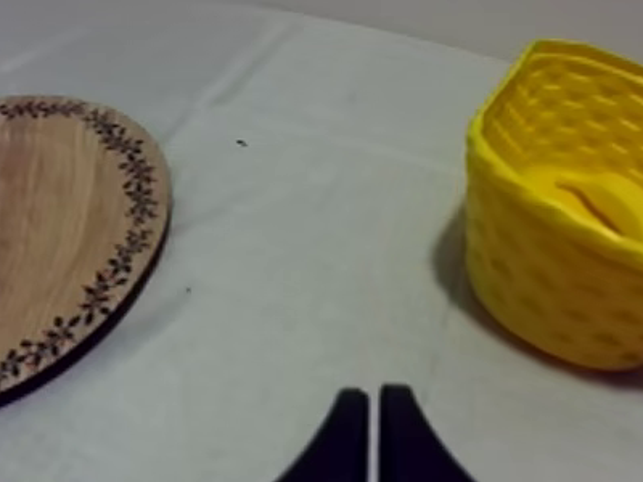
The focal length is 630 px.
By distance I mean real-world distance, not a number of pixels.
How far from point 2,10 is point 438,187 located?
1.829ft

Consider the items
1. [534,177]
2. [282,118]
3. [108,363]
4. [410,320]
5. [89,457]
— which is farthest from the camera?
[282,118]

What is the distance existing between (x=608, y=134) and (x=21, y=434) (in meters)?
0.441

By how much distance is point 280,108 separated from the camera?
0.504 metres

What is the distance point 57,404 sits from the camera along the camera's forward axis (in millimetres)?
295

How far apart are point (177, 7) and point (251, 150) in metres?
0.284

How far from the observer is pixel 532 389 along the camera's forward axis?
322 millimetres

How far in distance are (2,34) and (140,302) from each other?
1.420 feet

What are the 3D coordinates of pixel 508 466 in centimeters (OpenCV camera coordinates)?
(9.2, 11.3, 28.7)

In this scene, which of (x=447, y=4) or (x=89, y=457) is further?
(x=447, y=4)

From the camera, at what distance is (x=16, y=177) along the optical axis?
0.420 meters

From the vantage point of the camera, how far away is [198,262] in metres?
0.375

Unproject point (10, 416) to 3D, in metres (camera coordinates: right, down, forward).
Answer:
(-0.163, 0.088, 0.287)

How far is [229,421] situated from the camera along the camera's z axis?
0.977ft

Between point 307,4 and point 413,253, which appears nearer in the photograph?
point 413,253

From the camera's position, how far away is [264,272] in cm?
37.2

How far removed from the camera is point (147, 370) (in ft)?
1.039
